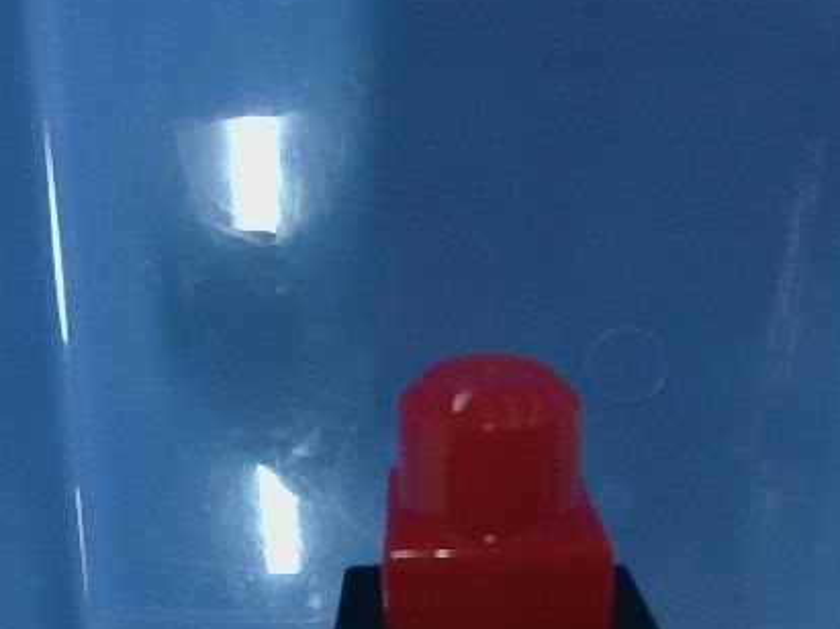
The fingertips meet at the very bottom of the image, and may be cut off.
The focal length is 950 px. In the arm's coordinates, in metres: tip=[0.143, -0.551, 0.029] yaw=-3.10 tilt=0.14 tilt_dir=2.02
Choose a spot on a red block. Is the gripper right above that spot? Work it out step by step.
Red block: at (489, 574)
Where the gripper would land: (485, 623)
Gap right in the image ~ -0.004 m
Gap up in the image ~ 0.027 m
Image right, in the arm's axes = (cos(yaw), sin(yaw)) = (cos(-3.10), sin(-3.10)) = (-0.999, -0.042)
Image up, in the arm's axes = (-sin(yaw), cos(yaw)) = (0.042, -0.999)
Move = gap right * image right + gap up * image up = -0.004 * (-0.999, -0.042) + 0.027 * (0.042, -0.999) = (0.005, -0.027) m
New position = tip + move = (0.143, -0.551) + (0.005, -0.027) = (0.148, -0.578) m
Distance to move = sqrt(0.005**2 + (-0.027)**2) = 0.027 m
Lined up (within 0.02 m)? 0.027 >= 0.02, so no
